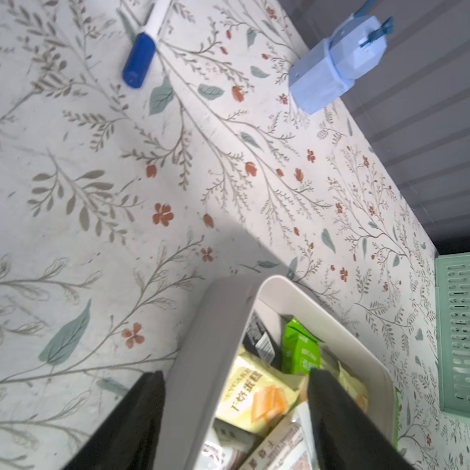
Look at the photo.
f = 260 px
Best lateral move for the gripper to clear the green packet at (302, 358): left.
The sideways direction that takes the gripper away from the pale yellow packet at (260, 395) is left.
The vertical direction in the picture that takes the storage box at (237, 296) to the pale yellow packet at (260, 395) is down.
